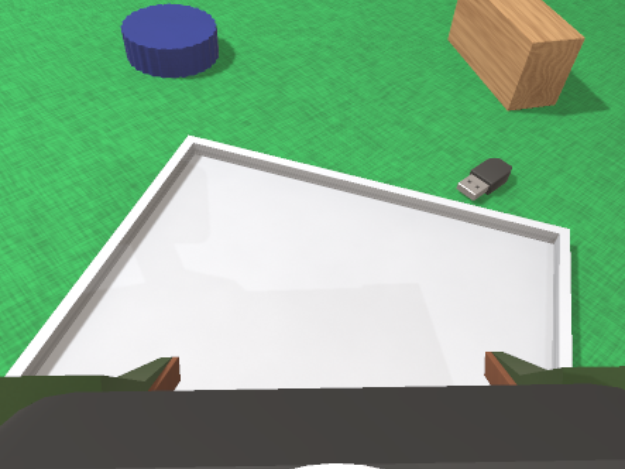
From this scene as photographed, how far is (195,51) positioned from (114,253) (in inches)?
6.33

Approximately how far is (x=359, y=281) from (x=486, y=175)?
101 mm

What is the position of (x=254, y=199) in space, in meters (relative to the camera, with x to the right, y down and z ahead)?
(-0.029, -0.017, 0.278)

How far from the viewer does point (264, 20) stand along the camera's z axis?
411 millimetres

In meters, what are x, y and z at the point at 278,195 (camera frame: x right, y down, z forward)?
(-0.017, -0.020, 0.281)

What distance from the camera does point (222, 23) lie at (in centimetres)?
40.4

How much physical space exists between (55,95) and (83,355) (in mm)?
186

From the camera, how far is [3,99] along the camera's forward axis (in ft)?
1.074

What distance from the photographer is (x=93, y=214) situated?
270mm

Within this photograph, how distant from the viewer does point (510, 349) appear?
0.225 metres

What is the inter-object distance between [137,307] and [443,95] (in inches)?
9.32

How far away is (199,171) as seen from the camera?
0.290 meters

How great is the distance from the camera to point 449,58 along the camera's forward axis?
39.0 cm

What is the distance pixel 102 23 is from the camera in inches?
15.48

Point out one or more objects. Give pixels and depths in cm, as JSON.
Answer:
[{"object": "cap", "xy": [171, 40], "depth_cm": 34.5}, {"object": "tray", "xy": [308, 283], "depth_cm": 24.4}, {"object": "plug", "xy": [486, 178], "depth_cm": 29.0}]
